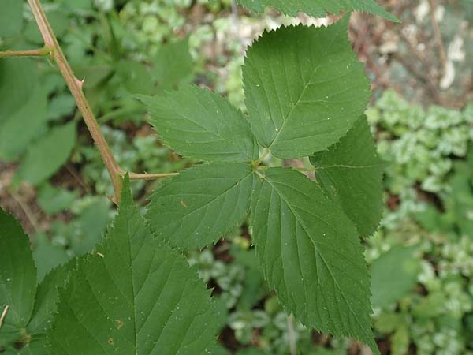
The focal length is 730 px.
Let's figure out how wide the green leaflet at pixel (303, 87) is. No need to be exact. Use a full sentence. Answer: The green leaflet at pixel (303, 87) is roughly 6 cm across.
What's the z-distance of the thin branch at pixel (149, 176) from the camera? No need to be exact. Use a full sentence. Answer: From the lens, the thin branch at pixel (149, 176) is about 36 cm away.
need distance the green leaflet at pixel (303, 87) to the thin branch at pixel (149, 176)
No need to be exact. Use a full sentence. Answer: The vector from the green leaflet at pixel (303, 87) to the thin branch at pixel (149, 176) has a length of 9 cm.
